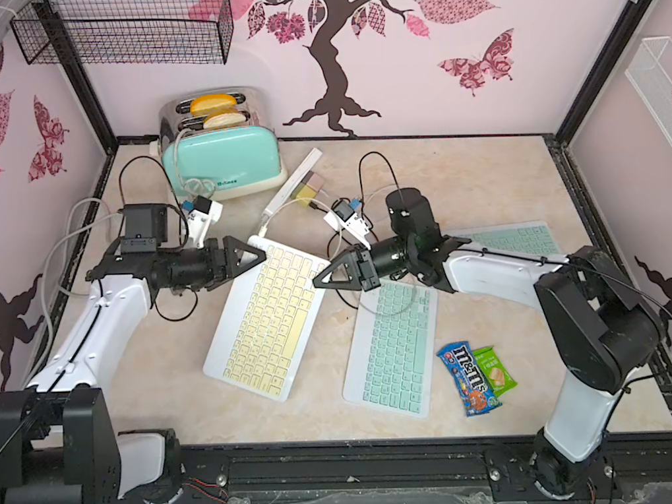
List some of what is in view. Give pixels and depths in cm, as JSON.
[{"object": "white power strip cord", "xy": [69, 237], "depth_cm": 105.8}]
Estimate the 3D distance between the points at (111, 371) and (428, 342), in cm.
58.4
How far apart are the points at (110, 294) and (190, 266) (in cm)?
17.0
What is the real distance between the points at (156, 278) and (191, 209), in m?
0.170
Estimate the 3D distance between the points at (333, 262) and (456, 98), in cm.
61.7
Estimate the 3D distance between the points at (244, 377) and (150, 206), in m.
0.332
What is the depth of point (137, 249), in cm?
67.2
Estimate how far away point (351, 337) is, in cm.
89.9
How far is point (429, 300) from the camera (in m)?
0.941
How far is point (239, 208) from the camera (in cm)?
109.9
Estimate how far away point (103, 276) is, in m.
0.591
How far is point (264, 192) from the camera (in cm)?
111.1
